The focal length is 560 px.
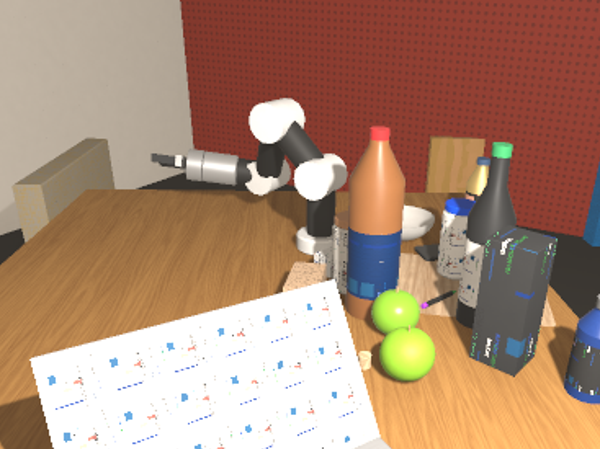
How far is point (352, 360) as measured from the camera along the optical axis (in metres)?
0.659

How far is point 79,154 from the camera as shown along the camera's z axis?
1979mm

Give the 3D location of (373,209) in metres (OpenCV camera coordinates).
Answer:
(0.113, -0.022, 0.850)

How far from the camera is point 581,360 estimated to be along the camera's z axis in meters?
0.693

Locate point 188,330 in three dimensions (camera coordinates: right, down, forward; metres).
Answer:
(-0.113, 0.111, 0.596)

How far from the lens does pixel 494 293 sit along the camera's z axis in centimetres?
75.2

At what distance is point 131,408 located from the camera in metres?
0.555

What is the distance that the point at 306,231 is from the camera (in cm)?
120.9

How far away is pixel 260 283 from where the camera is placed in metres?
1.058

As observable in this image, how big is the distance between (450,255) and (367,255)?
241 mm

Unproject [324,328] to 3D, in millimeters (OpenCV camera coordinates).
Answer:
(29, 124, 655)

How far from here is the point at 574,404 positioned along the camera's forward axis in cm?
70.1

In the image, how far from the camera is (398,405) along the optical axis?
2.345ft
